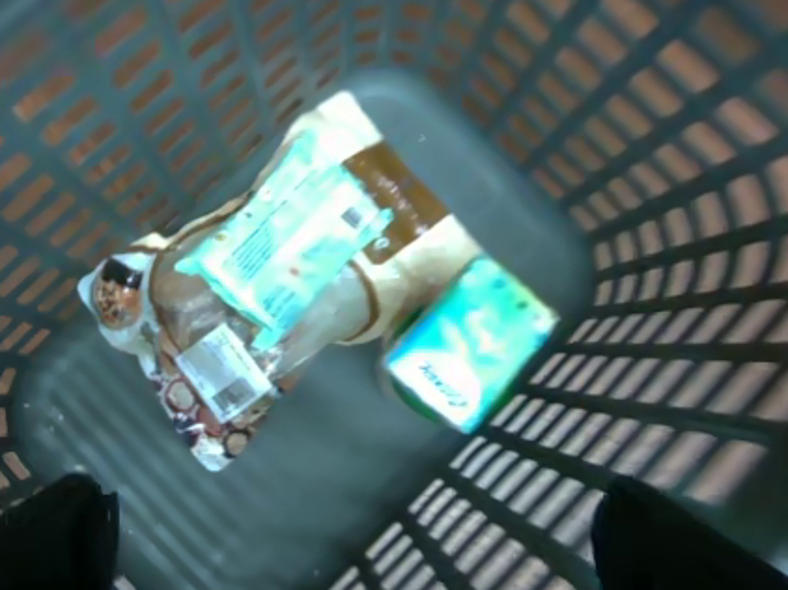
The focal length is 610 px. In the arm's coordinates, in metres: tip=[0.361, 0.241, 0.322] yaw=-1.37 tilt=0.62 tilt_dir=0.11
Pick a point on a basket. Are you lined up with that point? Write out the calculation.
Basket: pixel (671, 180)
Going straight down, the gripper lands at: (303, 419)
Offset right in the picture ≈ 0.185 m
Offset up in the picture ≈ 0.129 m
Picture right, in the arm's axes = (cos(yaw), sin(yaw)) = (cos(-1.37), sin(-1.37)) = (0.199, -0.980)
Picture up, in the arm's axes = (-sin(yaw), cos(yaw)) = (0.980, 0.199)
Move = offset right * picture right + offset up * picture up = 0.185 * (0.199, -0.980) + 0.129 * (0.980, 0.199) = (0.163, -0.156) m
Target = tip + move = (0.361, 0.241) + (0.163, -0.156) = (0.524, 0.085) m
Distance to move = sqrt(0.163^2 + (-0.156)^2) = 0.226 m
Lined up (within 0.02 m)? 0.226 >= 0.02, so no
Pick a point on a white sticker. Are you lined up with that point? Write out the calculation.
White sticker: pixel (226, 363)
Going straight down, the gripper lands at: (303, 419)
Offset right in the picture ≈ -0.047 m
Offset up in the picture ≈ 0.034 m
Picture right, in the arm's axes = (cos(yaw), sin(yaw)) = (cos(-1.37), sin(-1.37)) = (0.199, -0.980)
Picture up, in the arm's axes = (-sin(yaw), cos(yaw)) = (0.980, 0.199)
Move = offset right * picture right + offset up * picture up = -0.047 * (0.199, -0.980) + 0.034 * (0.980, 0.199) = (0.024, 0.053) m
Target = tip + move = (0.361, 0.241) + (0.024, 0.053) = (0.385, 0.294) m
Distance to move = sqrt(0.024^2 + 0.053^2) = 0.058 m
Lined up (within 0.02 m)? 0.058 >= 0.02, so no
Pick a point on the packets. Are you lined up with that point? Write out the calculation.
Packets: pixel (295, 238)
Going straight down, the gripper lands at: (303, 419)
Offset right in the picture ≈ -0.008 m
Offset up in the picture ≈ 0.107 m
Picture right, in the arm's axes = (cos(yaw), sin(yaw)) = (cos(-1.37), sin(-1.37)) = (0.199, -0.980)
Picture up, in the arm's axes = (-sin(yaw), cos(yaw)) = (0.980, 0.199)
Move = offset right * picture right + offset up * picture up = -0.008 * (0.199, -0.980) + 0.107 * (0.980, 0.199) = (0.103, 0.029) m
Target = tip + move = (0.361, 0.241) + (0.103, 0.029) = (0.464, 0.270) m
Distance to move = sqrt(0.103^2 + 0.029^2) = 0.107 m
Lined up (within 0.02 m)? 0.107 >= 0.02, so no
